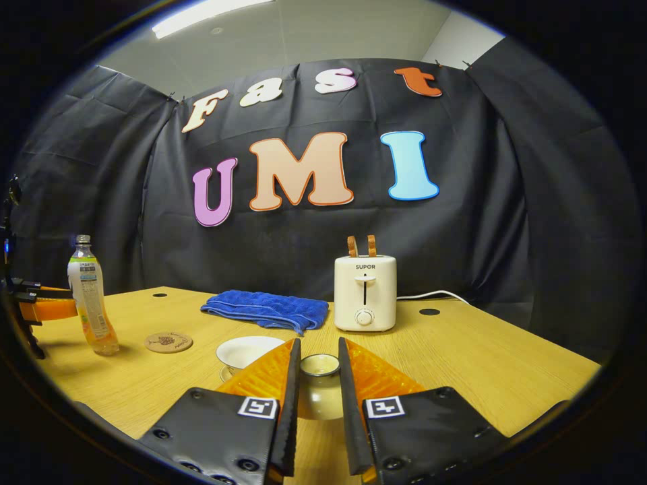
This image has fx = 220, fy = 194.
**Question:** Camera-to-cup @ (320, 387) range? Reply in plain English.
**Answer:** Along the camera's viewing axis, the cup @ (320, 387) is 9.6 centimeters out.

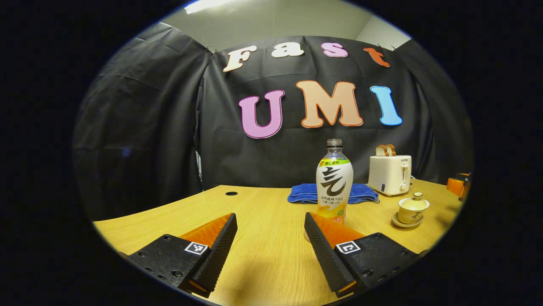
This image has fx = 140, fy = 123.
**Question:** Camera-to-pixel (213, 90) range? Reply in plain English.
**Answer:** Along the camera's viewing axis, pixel (213, 90) is 81.6 centimeters out.

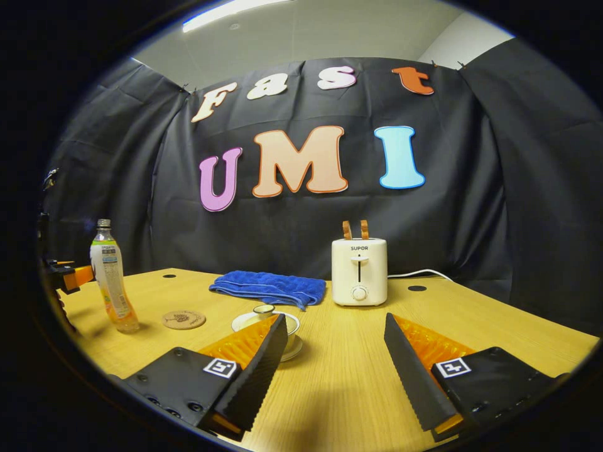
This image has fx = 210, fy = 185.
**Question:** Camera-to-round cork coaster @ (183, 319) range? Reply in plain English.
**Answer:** Along the camera's viewing axis, the round cork coaster @ (183, 319) is 31.0 centimeters out.

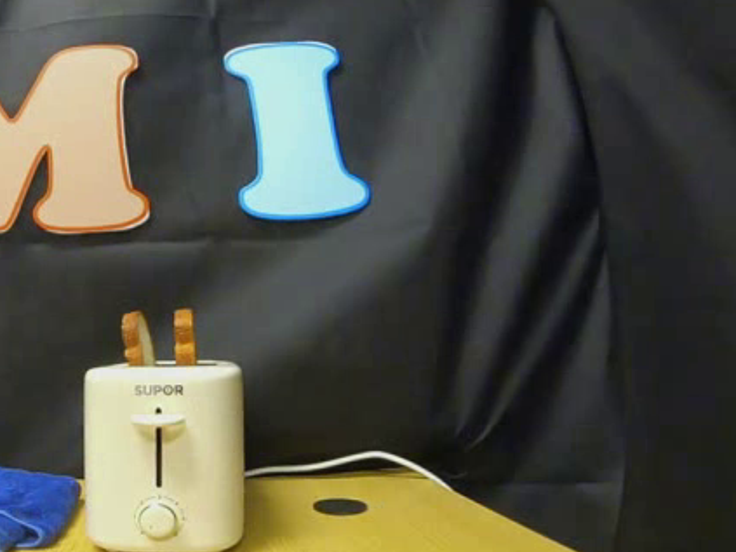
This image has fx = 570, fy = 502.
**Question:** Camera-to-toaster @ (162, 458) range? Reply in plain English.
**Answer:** Along the camera's viewing axis, the toaster @ (162, 458) is 36.2 centimeters out.

